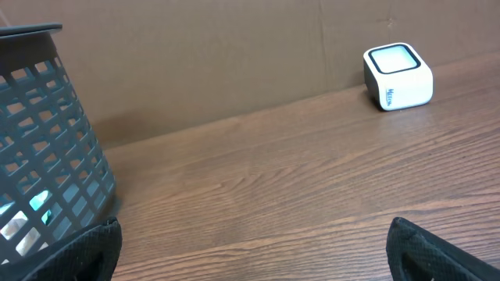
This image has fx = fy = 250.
the basket at (47, 140) distance along gripper axis - 7 in.
sideways offset of the basket at (47, 140) from fingertips - 9 in left.
